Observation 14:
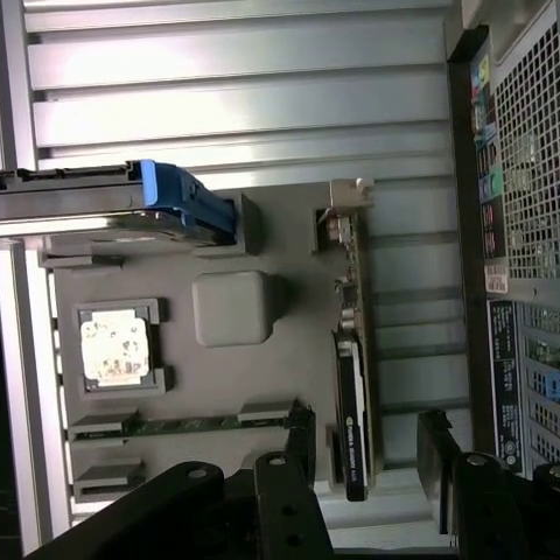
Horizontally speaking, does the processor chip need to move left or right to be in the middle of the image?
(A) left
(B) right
B
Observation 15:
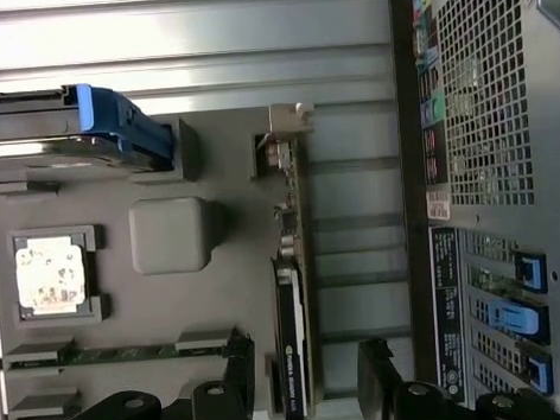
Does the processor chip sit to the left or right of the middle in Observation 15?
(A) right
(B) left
B
